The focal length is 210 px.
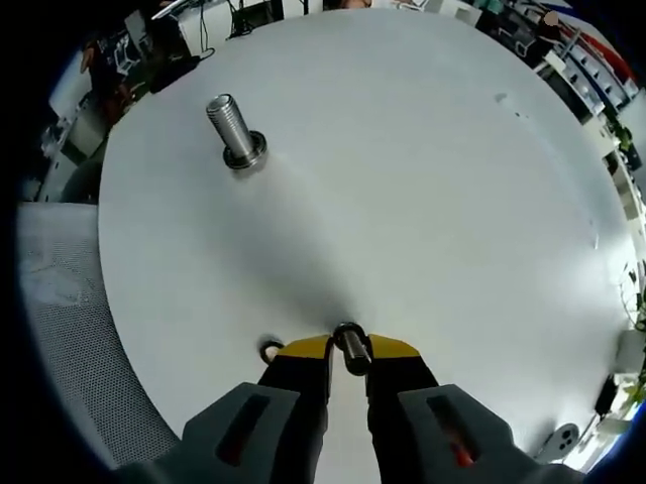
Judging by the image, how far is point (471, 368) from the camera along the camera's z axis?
118 mm

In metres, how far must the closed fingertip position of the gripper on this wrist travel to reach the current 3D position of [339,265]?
0.043

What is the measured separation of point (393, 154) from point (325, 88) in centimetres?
10.6

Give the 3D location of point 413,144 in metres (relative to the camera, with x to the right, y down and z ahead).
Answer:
(0.062, -0.083, 0.159)

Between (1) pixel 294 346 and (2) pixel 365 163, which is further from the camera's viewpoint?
(2) pixel 365 163

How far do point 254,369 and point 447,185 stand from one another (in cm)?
19.7

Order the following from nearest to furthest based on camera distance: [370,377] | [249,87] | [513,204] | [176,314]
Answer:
[370,377]
[176,314]
[513,204]
[249,87]

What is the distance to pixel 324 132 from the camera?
0.521 ft

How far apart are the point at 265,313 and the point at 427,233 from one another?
4.76 inches

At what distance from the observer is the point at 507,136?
6.89 inches

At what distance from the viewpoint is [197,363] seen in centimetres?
11.3

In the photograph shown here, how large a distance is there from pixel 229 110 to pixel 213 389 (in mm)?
187

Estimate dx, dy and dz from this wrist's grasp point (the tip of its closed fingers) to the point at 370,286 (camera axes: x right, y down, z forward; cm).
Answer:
(0.9, -2.8, 0.4)

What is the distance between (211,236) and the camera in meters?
0.136

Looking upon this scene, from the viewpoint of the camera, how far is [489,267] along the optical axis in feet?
0.447

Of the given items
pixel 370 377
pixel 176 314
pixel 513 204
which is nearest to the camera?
pixel 370 377

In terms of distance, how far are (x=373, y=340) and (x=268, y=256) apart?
3.26 inches

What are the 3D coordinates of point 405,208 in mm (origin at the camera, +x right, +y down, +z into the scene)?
(47, -25, 145)

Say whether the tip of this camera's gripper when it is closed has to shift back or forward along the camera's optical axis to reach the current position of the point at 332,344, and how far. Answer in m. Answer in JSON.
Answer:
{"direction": "back", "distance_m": 0.027}

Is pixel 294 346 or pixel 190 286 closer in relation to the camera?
pixel 294 346

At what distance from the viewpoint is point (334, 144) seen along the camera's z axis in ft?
0.511

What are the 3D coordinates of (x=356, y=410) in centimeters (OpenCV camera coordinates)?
(1.2, 11.3, 11.1)

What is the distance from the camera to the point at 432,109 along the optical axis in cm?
17.3

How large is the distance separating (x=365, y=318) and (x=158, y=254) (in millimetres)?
171

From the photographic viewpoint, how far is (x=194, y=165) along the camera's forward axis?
0.493ft

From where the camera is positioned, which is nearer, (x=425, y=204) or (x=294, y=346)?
(x=294, y=346)

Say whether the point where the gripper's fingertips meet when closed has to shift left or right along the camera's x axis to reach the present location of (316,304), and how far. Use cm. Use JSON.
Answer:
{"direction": "left", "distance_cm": 2.5}
